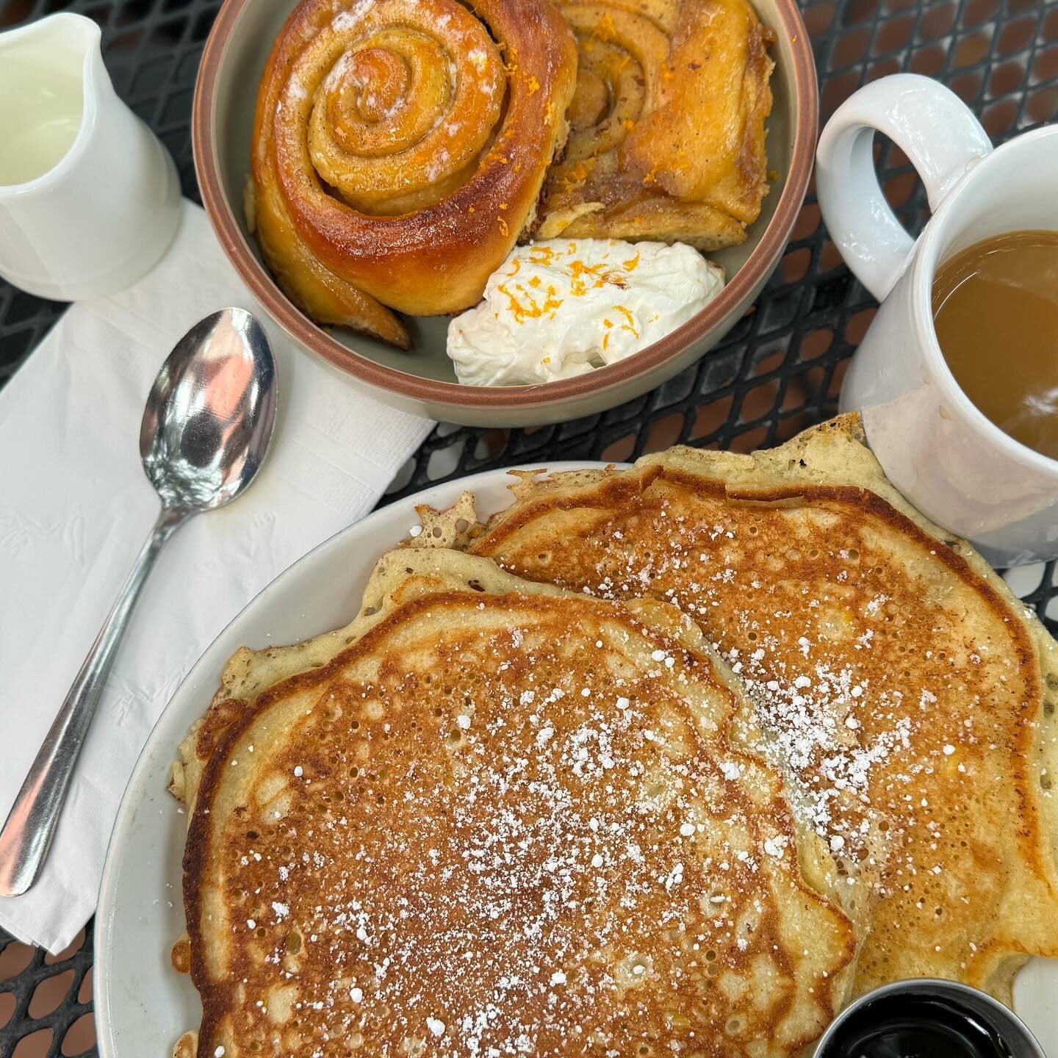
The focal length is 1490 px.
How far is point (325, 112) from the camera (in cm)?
36.0
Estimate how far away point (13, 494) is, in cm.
39.4
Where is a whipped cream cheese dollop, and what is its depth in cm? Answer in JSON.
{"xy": [577, 309], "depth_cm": 35.6}
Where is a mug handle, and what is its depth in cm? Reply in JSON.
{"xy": [856, 175], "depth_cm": 34.2}
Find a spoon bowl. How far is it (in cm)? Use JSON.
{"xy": [209, 413], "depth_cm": 39.4}
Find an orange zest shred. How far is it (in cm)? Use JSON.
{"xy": [529, 303], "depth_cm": 35.7}
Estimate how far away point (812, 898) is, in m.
0.334
